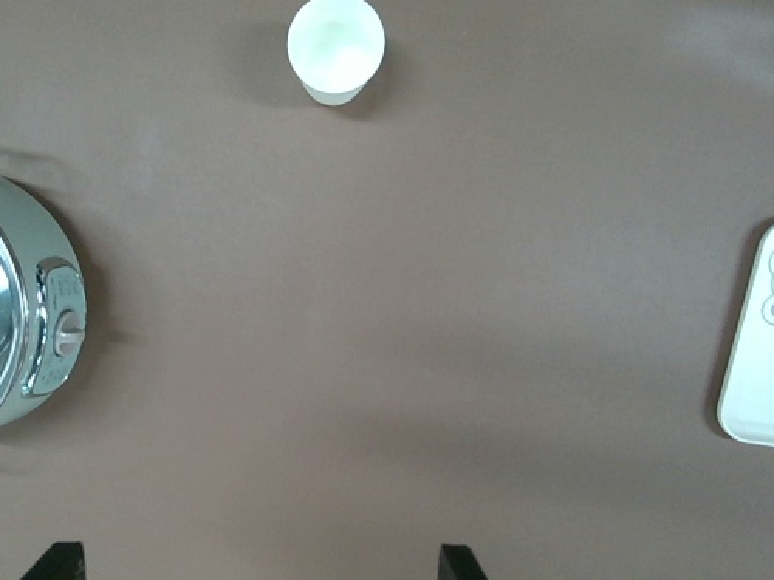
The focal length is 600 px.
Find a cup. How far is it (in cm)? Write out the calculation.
Pixel: (336, 40)
Edge pixels: (300, 79), (372, 7)
Apparent size = √((372 - 300)² + (79 - 7)²) = 102 px
Physical size ≈ 7.7 cm
Distance = focal length · physical size / apparent size = 600 · 7.7 / 102 = 45.3 cm
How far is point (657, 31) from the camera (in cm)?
54.4
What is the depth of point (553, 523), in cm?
61.3
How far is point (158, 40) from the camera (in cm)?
55.5
